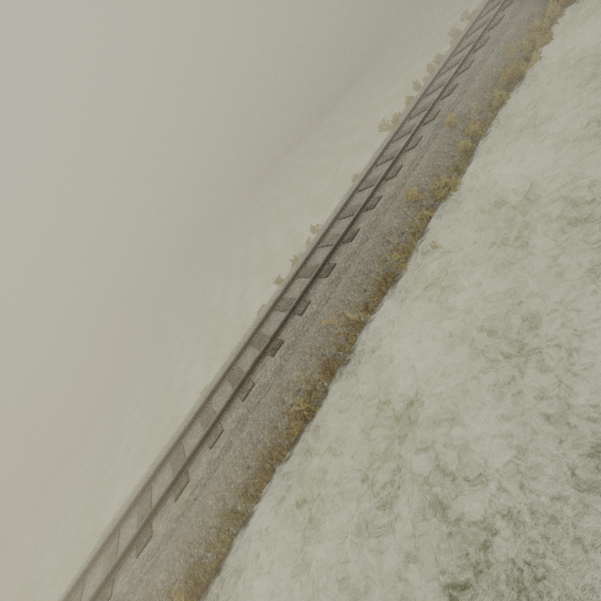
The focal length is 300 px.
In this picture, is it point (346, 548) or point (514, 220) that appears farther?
point (514, 220)

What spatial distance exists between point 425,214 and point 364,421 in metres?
5.50

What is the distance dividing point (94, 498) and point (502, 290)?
870 inches

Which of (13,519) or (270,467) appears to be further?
(13,519)

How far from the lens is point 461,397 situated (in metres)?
5.21

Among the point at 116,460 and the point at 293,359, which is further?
the point at 116,460

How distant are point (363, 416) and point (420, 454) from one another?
1538mm

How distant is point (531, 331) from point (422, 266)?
10.7 feet

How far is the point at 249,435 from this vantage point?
7.18 m

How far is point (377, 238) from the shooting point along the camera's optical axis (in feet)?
28.1

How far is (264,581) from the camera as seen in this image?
582 centimetres

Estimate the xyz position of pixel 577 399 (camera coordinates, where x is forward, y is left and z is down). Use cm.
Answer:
(405, -374, 133)

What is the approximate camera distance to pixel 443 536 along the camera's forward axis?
420 cm

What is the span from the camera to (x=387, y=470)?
539 cm

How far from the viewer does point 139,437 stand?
17.7 m

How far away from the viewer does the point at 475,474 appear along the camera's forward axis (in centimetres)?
437

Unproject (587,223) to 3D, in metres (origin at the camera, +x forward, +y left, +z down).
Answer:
(5.43, -5.18, -1.38)

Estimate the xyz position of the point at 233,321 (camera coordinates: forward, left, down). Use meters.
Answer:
(18.17, 4.06, 1.28)

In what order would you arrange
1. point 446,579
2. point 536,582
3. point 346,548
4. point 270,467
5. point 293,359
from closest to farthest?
point 536,582, point 446,579, point 346,548, point 270,467, point 293,359

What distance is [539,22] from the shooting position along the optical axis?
999 centimetres

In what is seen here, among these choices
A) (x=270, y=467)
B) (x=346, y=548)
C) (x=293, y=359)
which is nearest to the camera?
(x=346, y=548)

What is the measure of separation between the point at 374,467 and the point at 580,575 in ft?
9.59
